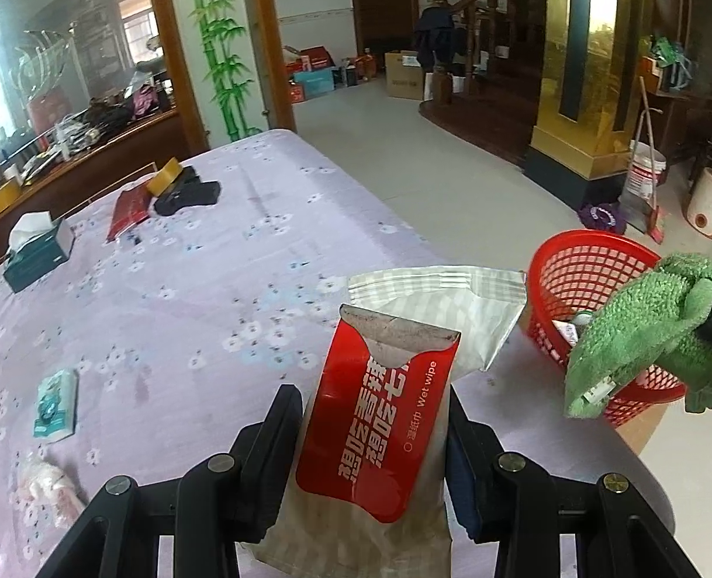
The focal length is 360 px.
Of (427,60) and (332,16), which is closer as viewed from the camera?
(427,60)

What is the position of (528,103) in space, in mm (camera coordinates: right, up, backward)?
(1249, 1373, -2159)

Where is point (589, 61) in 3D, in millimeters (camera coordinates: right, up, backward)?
(1108, 1116, -1193)

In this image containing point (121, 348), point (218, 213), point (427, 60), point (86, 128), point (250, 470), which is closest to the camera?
point (250, 470)

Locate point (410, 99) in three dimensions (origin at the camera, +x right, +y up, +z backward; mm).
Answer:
(528, 1906, -3221)

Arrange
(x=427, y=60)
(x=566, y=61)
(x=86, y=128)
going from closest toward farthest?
(x=86, y=128), (x=566, y=61), (x=427, y=60)

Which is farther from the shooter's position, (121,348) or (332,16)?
(332,16)

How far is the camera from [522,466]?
7.1 cm

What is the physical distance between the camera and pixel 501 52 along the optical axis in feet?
8.180

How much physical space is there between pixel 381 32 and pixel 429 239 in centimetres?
390.5

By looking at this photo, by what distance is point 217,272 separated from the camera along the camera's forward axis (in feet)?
1.285

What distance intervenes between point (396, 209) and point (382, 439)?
177.8 centimetres

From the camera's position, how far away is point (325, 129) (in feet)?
9.154

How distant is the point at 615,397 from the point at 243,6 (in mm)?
1161

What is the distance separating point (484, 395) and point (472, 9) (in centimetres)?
309.9

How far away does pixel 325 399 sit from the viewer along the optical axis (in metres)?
0.103

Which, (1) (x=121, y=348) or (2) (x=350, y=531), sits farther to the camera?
(1) (x=121, y=348)

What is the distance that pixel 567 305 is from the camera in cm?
37.9

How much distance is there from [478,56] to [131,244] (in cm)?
334.1

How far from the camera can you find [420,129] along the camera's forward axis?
102.67 inches

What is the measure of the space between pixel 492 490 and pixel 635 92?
86.23 inches

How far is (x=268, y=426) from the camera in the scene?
9.2 centimetres

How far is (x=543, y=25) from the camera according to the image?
7.164ft
